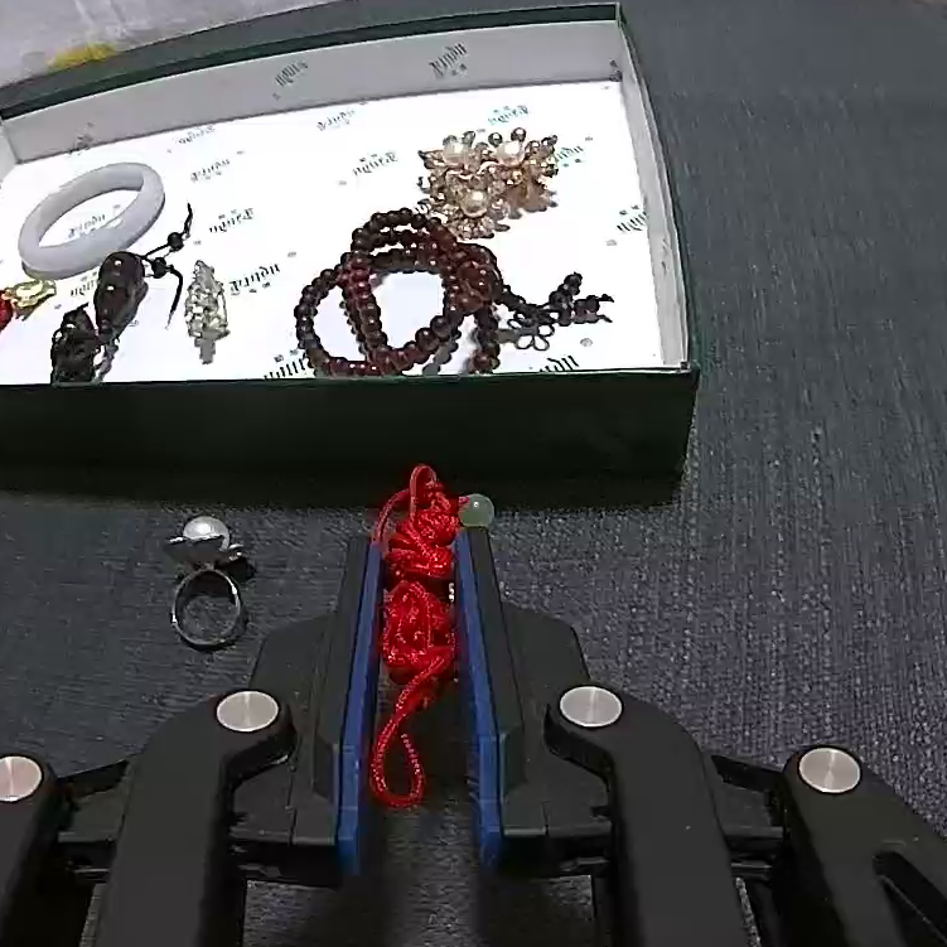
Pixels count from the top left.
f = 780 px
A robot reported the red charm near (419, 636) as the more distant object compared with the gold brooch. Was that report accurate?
no
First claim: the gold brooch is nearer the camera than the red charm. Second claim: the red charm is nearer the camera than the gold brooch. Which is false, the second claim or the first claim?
the first claim
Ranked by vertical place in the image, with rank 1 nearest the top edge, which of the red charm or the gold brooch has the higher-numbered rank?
the red charm
